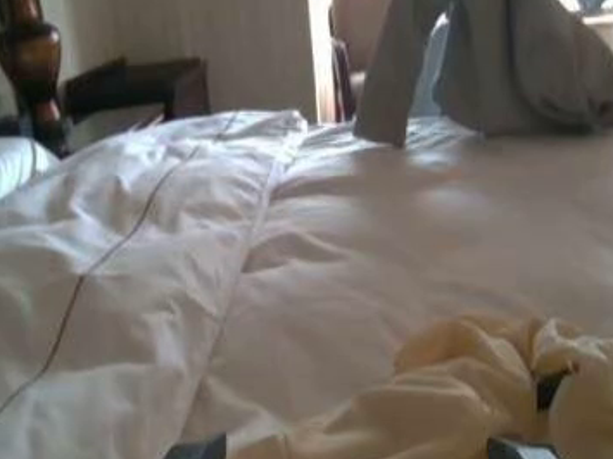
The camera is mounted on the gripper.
Range to the spot at pixel column 218, row 316 (millimetres)?
=> 709
How far is the spot at pixel column 422, row 452 from me, looking through this camera (millimetres)?
=> 426
Now find how far the spot at pixel column 334, row 373 is from the spot at pixel column 214, row 66. Report lengths in millimetres.
=> 2868
From the camera, how far is the spot at pixel column 83, row 295 (millimetres)?
=> 678
Which is at less depth: the spot at pixel column 401, row 159 or the spot at pixel column 214, row 66?
=> spot at pixel column 401, row 159
Find the depth of the spot at pixel column 99, row 147. Report lengths in millimetres.
=> 1264
